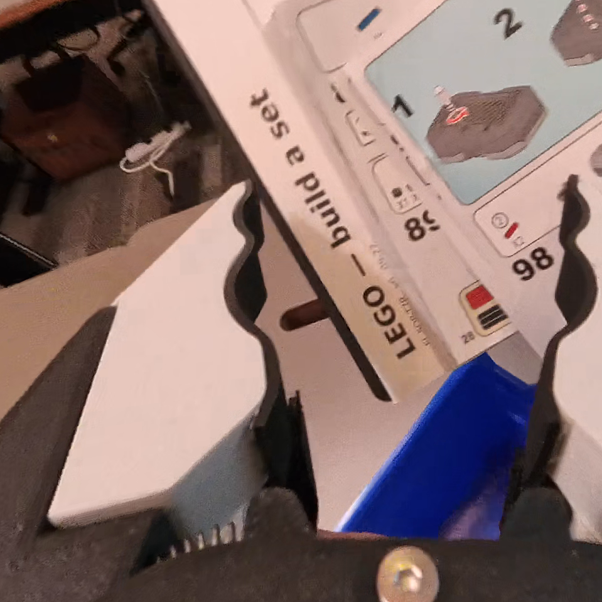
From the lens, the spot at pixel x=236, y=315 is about 0.092 m away.
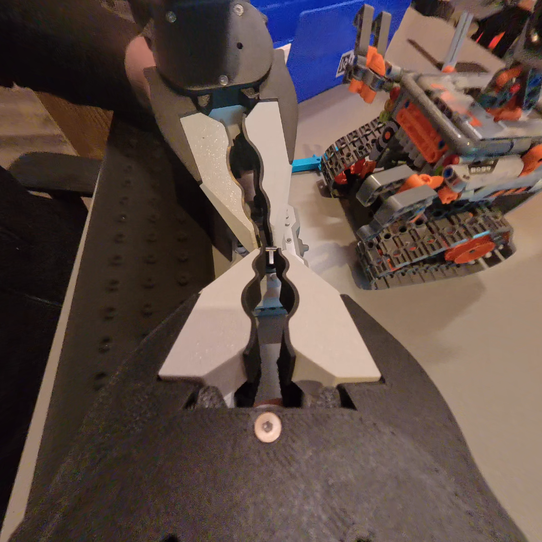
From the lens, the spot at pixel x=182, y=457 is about 0.045 m away.
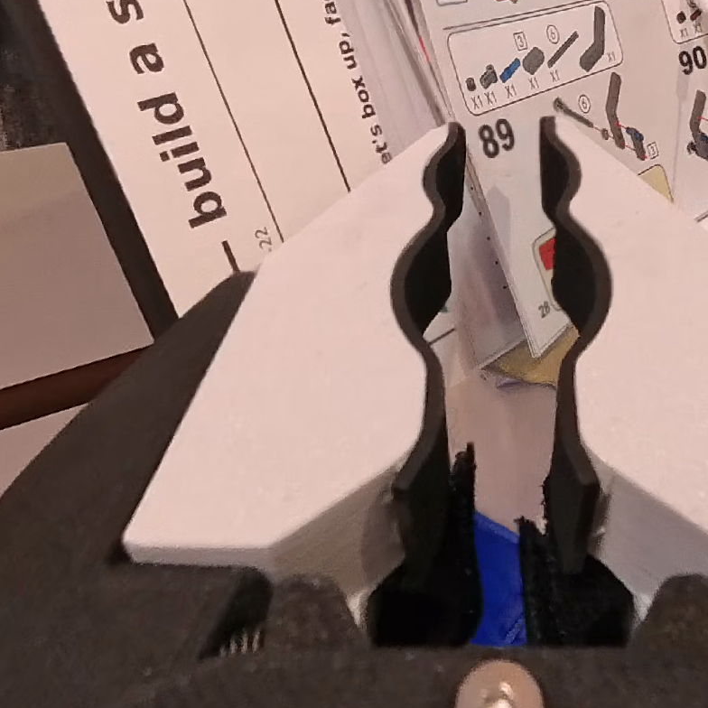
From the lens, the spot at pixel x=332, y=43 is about 0.147 m away.
